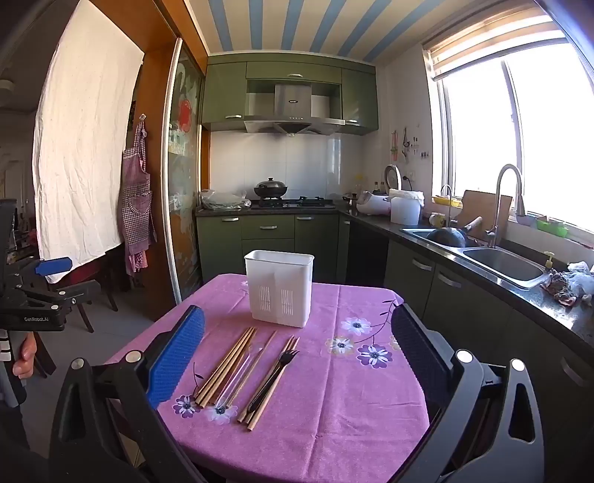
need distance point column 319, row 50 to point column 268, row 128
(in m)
1.01
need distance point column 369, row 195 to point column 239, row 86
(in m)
1.57
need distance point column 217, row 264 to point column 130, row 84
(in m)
1.71
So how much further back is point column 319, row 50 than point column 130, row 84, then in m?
0.70
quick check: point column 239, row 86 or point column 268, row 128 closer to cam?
point column 239, row 86
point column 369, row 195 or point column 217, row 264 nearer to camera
point column 369, row 195
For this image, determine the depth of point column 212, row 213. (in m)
1.89
